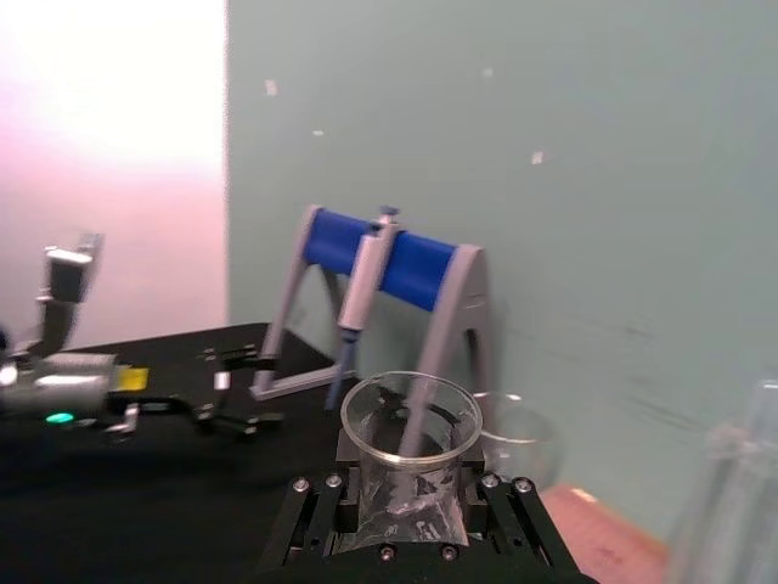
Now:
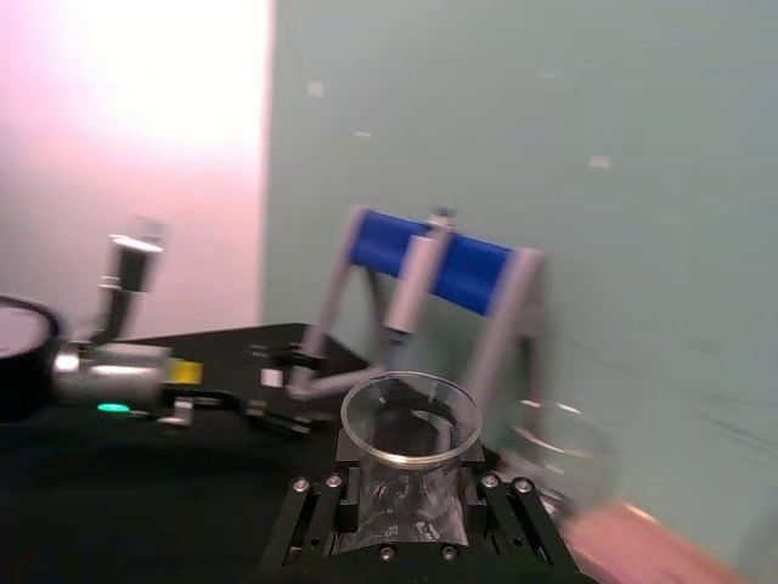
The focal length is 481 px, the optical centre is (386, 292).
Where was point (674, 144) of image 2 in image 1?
[605, 140]
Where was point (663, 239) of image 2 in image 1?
[598, 232]
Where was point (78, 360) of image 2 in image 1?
[17, 372]
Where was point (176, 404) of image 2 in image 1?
[128, 411]
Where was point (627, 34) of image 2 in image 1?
[560, 35]
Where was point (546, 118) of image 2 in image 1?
[489, 116]
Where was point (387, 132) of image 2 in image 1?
[341, 130]
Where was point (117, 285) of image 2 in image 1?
[50, 296]
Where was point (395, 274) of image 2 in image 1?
[348, 273]
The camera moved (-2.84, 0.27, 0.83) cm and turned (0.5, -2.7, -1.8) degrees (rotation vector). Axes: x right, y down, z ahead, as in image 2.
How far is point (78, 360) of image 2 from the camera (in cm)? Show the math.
Same point in image 1: (17, 372)
Lens distortion: small
With the camera's turn undone = (17, 372) rotated by (-0.5, 2.7, 1.8) degrees = (49, 363)
Shift in x = 49 - 78 = -29 px
Pixels from centre = 49 - 386 = -337 px
Depth = (focal length * move right - pixels from centre * move ahead) / shift = (481 * (-2.84) - (-337) * 0.83) / (-29) = (-1366.04 - (-279.71)) / (-29) = -1086.33 / (-29) = 37.5 cm
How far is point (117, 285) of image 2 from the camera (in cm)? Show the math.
Same point in image 1: (50, 296)
Lens distortion: small
With the camera's turn undone = (50, 296) rotated by (-0.5, 2.7, 1.8) degrees = (83, 290)
Shift in x = 83 - 117 = -34 px
Pixels from centre = 83 - 386 = -303 px
Depth = (focal length * move right - pixels from centre * move ahead) / shift = (481 * (-2.84) - (-303) * 0.83) / (-34) = (-1366.04 - (-251.49)) / (-34) = -1114.55 / (-34) = 32.8 cm
